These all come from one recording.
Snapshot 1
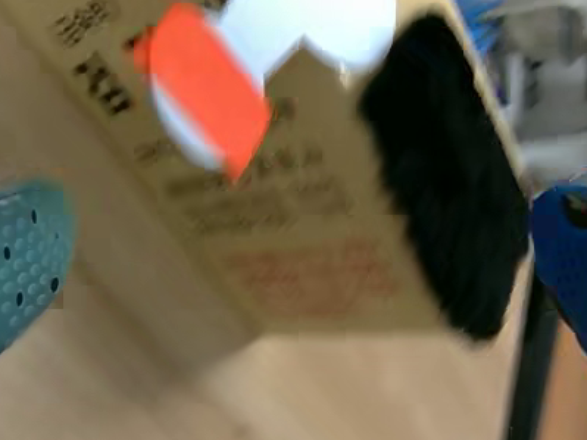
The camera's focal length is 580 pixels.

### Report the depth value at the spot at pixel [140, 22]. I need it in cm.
It's 16.4 cm away.

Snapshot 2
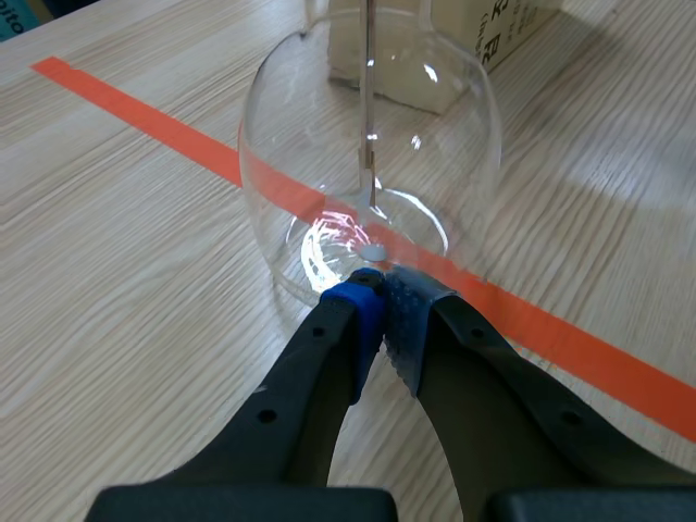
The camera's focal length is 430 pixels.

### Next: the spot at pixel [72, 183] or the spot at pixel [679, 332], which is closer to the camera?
The spot at pixel [679, 332], it seems.

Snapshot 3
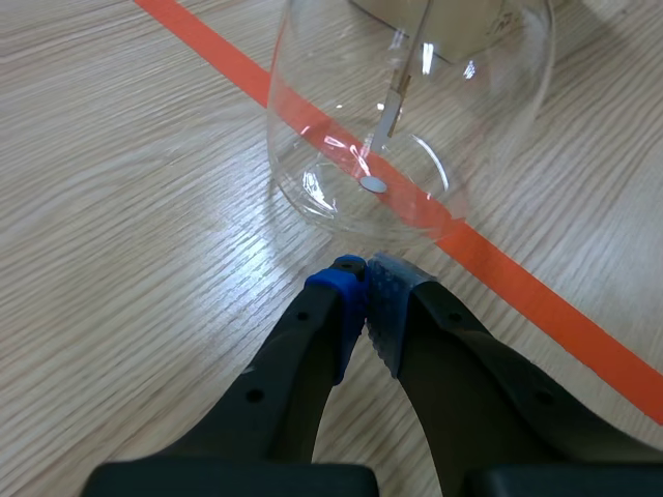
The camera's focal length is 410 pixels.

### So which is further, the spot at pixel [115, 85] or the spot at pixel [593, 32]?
The spot at pixel [593, 32] is more distant.

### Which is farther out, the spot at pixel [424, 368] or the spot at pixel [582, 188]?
It would be the spot at pixel [582, 188].

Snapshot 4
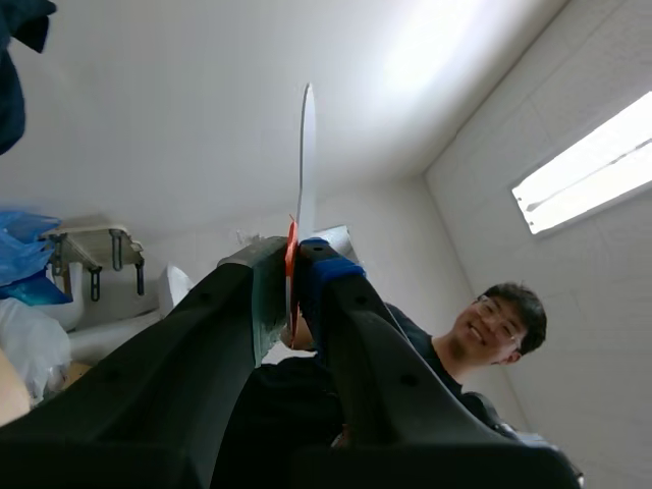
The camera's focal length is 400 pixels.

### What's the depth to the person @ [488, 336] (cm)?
It's about 85.4 cm away.

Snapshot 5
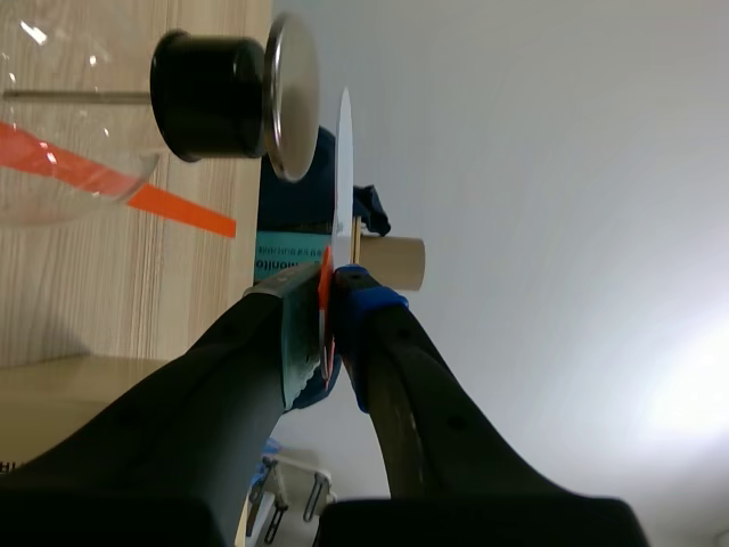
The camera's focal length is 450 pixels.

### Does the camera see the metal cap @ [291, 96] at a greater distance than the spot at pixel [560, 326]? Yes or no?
No.

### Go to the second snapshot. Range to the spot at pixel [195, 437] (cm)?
I'd estimate 15.2 cm.

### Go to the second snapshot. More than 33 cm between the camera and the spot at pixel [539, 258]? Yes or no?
No.

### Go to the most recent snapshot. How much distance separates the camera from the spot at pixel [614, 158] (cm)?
It's roughly 98.2 cm from the lens.

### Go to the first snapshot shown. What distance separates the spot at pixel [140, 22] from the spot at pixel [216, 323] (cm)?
12.4 cm

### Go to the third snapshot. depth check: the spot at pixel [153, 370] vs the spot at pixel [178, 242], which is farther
The spot at pixel [178, 242] sits farther back.

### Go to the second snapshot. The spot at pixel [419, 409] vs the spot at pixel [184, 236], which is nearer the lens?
The spot at pixel [419, 409].

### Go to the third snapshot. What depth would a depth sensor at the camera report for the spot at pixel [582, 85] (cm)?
Maybe 25.6 cm.

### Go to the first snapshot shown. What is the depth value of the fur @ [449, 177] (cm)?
That's 17.1 cm.

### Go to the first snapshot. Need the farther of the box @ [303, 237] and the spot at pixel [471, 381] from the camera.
The spot at pixel [471, 381], it's more distant.

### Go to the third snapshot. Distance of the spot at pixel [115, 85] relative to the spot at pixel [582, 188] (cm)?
Just about 23.8 cm.

